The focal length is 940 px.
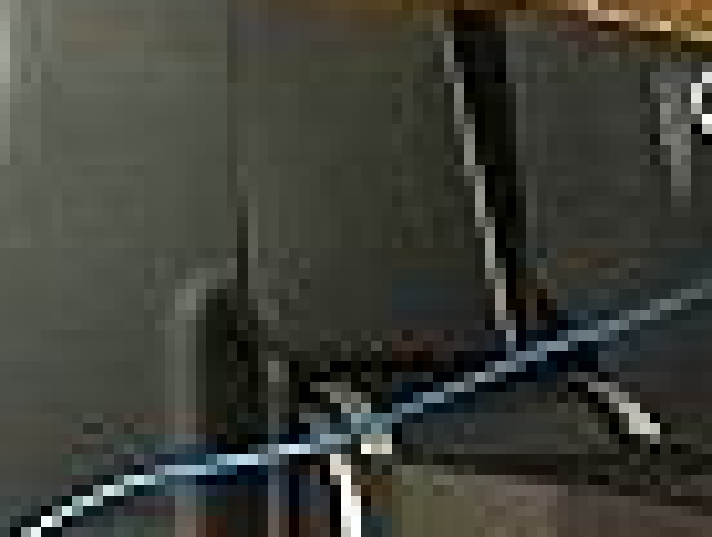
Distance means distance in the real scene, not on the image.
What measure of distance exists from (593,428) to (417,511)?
122mm

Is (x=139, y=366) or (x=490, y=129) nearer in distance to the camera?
(x=139, y=366)

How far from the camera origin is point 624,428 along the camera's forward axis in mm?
469

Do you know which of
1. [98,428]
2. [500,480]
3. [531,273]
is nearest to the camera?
[500,480]

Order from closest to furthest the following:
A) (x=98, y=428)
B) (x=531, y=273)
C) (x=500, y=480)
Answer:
(x=500, y=480) < (x=98, y=428) < (x=531, y=273)

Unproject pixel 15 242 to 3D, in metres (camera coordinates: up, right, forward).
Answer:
(0.012, -0.161, 0.429)

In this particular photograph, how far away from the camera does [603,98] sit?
0.635 m

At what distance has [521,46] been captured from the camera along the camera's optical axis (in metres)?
0.609

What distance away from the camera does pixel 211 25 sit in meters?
0.500

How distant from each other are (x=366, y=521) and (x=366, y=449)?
0.029 meters

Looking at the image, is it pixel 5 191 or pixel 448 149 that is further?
pixel 448 149

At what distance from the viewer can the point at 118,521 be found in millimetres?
420

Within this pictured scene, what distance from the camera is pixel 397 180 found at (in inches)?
23.04

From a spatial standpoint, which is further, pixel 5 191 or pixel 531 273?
pixel 531 273

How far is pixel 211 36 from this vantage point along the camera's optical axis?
0.499 m

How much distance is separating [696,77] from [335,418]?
16.01 inches

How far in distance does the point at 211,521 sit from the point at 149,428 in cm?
5.1

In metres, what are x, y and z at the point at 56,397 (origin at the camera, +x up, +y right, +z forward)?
(-0.059, -0.138, 0.422)

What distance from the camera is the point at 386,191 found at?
58.0cm

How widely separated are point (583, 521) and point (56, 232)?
0.267 m

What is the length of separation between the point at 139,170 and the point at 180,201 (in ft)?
0.085

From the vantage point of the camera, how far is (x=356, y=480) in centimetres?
39.8

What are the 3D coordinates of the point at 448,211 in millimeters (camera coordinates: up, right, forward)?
(36, 57, 599)
